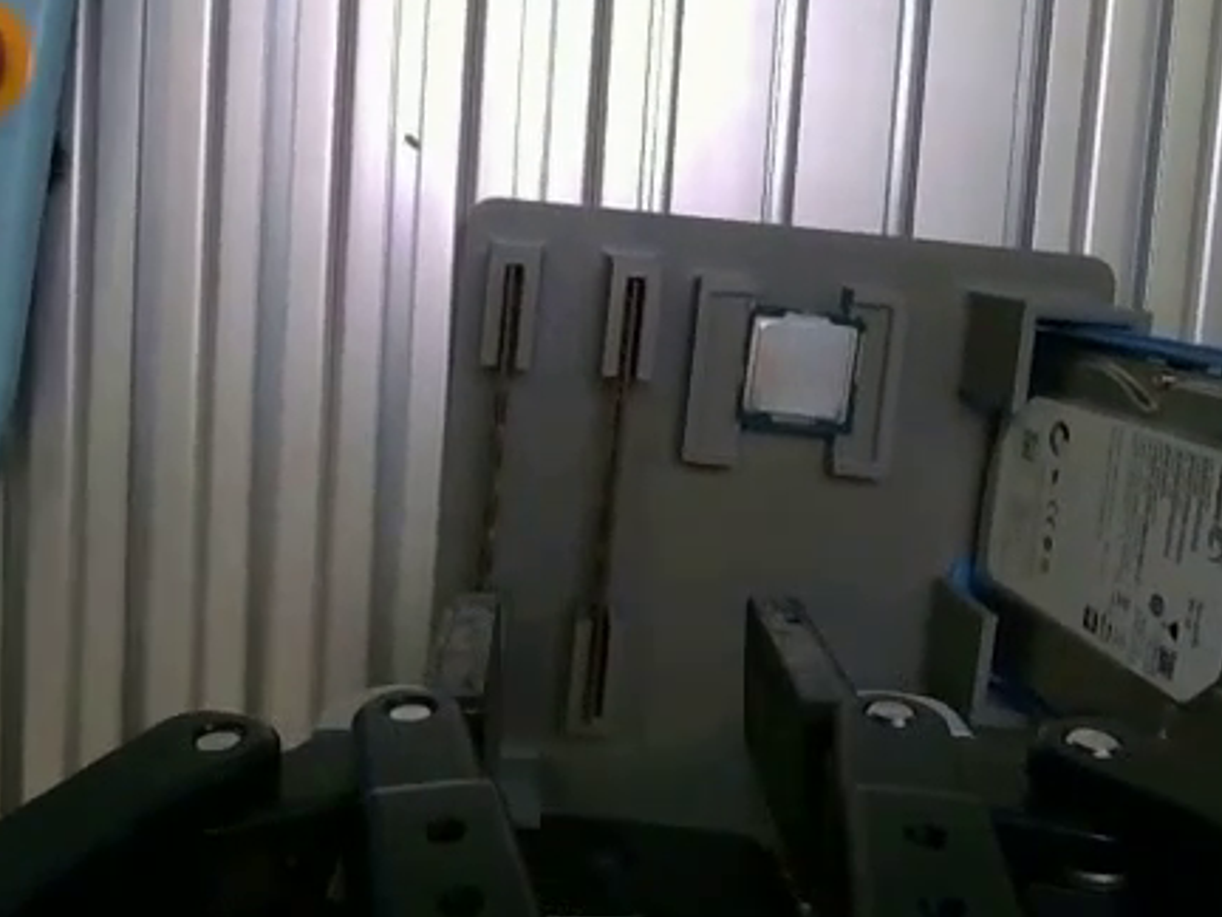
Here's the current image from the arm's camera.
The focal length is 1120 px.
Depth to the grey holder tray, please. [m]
0.350m.
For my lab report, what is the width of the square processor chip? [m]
0.032m.
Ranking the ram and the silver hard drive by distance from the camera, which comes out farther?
The ram.
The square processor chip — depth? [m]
0.341m.
